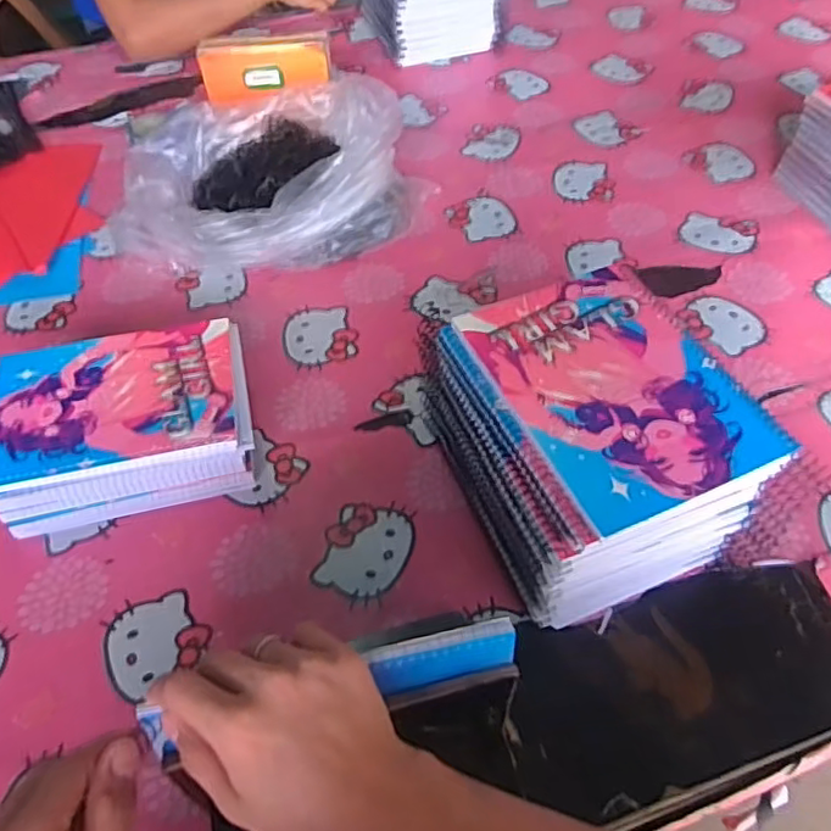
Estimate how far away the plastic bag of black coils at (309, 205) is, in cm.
79.9
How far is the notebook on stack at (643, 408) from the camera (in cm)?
48.6
